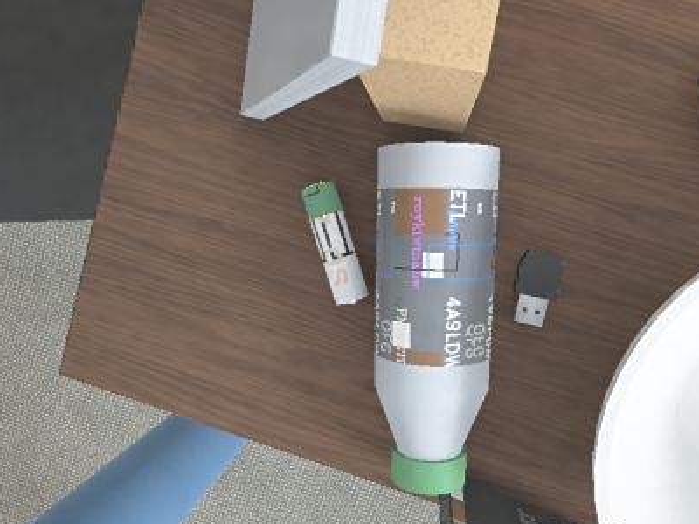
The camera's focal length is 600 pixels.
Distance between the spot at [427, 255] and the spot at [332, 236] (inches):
2.0
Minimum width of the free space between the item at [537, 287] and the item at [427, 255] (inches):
0.5
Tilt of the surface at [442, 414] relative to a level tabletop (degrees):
24
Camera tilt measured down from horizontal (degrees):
81
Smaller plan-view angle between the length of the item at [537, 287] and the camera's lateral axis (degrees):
79
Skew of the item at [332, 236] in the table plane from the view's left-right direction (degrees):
73
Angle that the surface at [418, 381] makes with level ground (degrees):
12
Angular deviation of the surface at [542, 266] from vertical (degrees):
85
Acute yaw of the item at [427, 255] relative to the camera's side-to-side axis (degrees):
89
